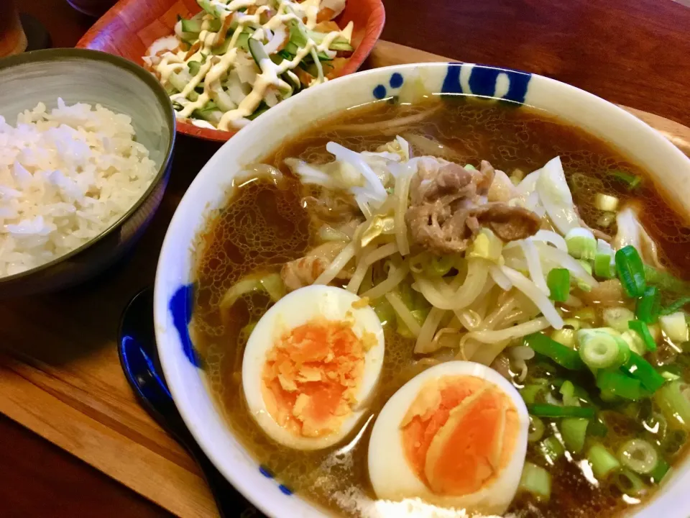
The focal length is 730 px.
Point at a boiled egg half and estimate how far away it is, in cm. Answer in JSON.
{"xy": [313, 366], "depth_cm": 22.7}
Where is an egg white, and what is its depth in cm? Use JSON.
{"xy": [297, 317], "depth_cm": 23.7}
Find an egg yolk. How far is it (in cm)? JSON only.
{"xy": [459, 434], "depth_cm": 21.3}
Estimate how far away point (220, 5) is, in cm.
35.0
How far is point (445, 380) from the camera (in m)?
0.224
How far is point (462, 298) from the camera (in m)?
0.234
